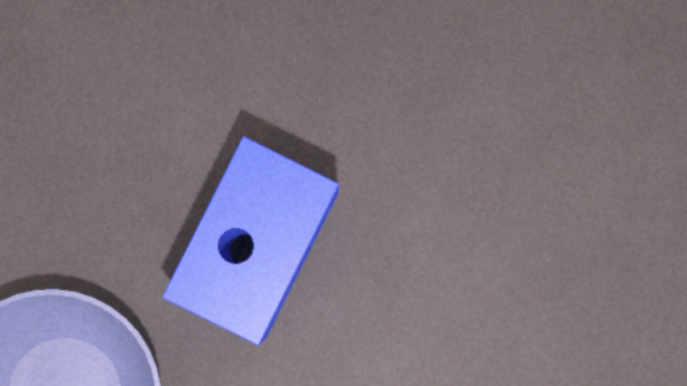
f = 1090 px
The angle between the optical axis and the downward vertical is 5°.
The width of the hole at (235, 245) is 20 mm.
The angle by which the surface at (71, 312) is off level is 54°.
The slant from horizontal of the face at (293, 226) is 0°.
